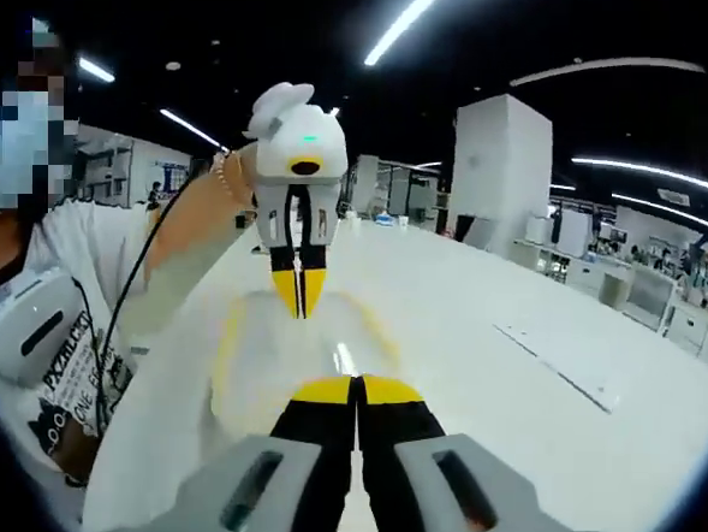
Please compute the straight-line distance between the spot at pixel (358, 199) and the spot at pixel (433, 307). Give it in cm.
Answer:
563.7 cm
Work out how far the spot at pixel (261, 338) is from the spot at pixel (547, 205). Give it in cm.
Answer:
383.1 cm
the spot at pixel (547, 205) further than 190 cm from cam
Answer:
yes
Tell which is farther away: the spot at pixel (447, 187) or the spot at pixel (433, 307).
Answer:
the spot at pixel (447, 187)
I'd like to know the distance between the spot at pixel (447, 187) and the spot at pixel (244, 185). Give it in cm.
Answer:
423.7 cm
Estimate the distance between the camera and the spot at pixel (261, 338). Give it in cm.
Answer:
32.9 cm
Distance from camera to the spot at pixel (158, 358): does it exceed 48 cm?
Answer:
no
Are the camera and the spot at pixel (244, 185) separated by more than 60 cm?
Answer:
no
